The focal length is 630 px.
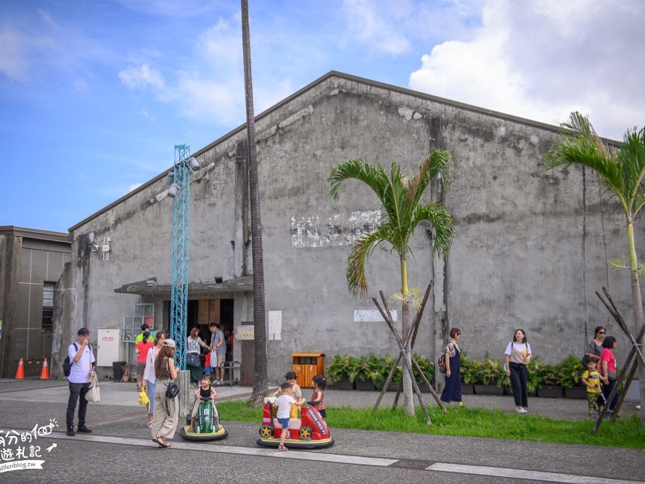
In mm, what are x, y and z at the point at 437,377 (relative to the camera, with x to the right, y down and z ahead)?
(2979, 3505, 16231)

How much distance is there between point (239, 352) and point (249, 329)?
872 mm

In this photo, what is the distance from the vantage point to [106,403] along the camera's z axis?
14519 mm

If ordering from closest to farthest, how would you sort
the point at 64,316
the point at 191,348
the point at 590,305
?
the point at 590,305 → the point at 191,348 → the point at 64,316

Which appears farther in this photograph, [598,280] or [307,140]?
[307,140]

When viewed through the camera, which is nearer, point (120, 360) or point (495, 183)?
point (495, 183)

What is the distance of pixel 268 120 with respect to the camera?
19.3m

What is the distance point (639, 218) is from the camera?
48.9 ft

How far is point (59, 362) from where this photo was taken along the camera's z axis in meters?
21.7

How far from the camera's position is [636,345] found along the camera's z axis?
959 cm

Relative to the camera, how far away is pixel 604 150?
1047 centimetres

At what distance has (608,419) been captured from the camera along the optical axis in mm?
10763

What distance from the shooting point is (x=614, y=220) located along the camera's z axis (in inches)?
587

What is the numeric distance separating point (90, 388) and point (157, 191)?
11127 millimetres

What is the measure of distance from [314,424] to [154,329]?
12012mm

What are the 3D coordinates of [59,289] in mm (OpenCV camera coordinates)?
(-9194, 1675, 21931)

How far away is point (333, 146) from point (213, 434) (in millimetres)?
10559

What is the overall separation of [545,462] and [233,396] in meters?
8.97

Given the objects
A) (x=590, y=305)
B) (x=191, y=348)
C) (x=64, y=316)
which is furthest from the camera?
(x=64, y=316)

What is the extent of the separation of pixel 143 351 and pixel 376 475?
364 inches

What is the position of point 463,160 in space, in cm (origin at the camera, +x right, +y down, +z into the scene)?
(374, -217, 1662)

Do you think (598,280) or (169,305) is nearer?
(598,280)

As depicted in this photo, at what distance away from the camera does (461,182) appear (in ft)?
54.4
